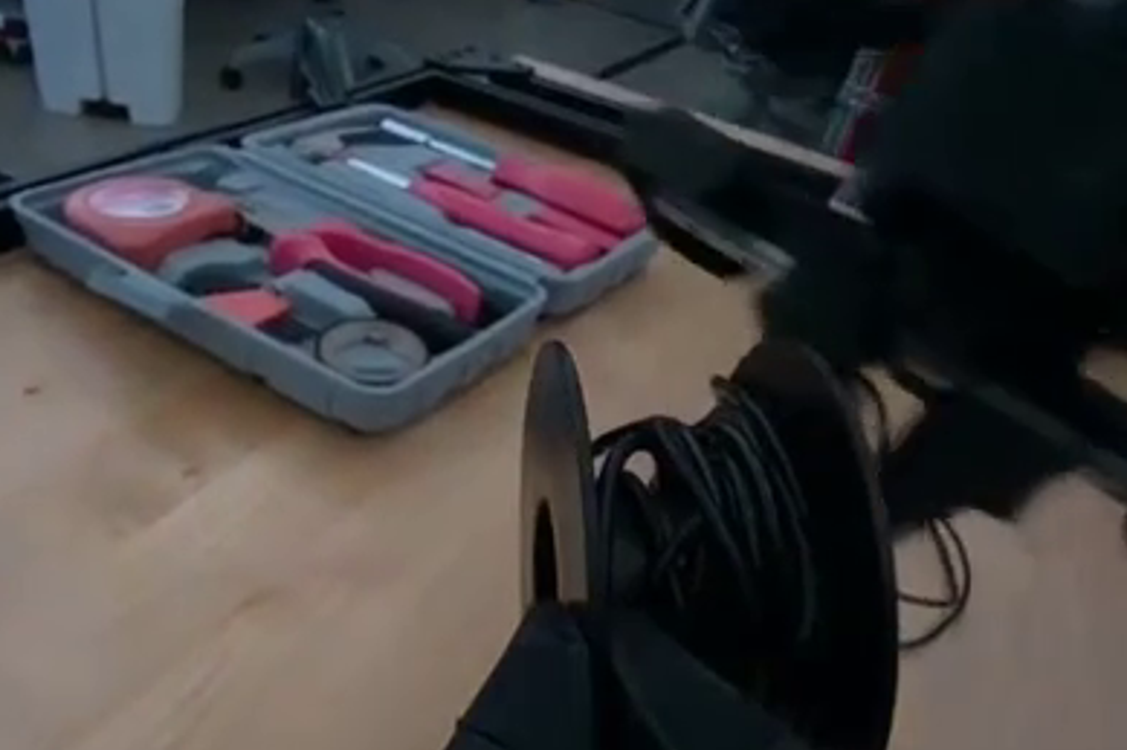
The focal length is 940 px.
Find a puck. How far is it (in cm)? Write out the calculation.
Position in the image: (375, 351)
Edge pixels: (317, 353), (427, 353)
Size in pixels = 427 - 317 = 110 px
True size ~ 4.1 cm
Depth = focal length * true size / size in pixels = 940 * 4.1 / 110 = 35.0 cm
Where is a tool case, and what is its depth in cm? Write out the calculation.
Position in the image: (291, 198)
Edge pixels: (30, 191), (527, 338)
Size in pixels = sqrt((527 - 30)**2 + (338 - 191)**2) = 518 px
True size ~ 22.0 cm
Depth = focal length * true size / size in pixels = 940 * 22.0 / 518 = 39.9 cm
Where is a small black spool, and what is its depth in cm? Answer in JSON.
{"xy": [827, 687], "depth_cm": 13.0}
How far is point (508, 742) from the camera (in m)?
0.073
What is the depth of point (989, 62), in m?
0.158
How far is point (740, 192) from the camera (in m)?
0.222
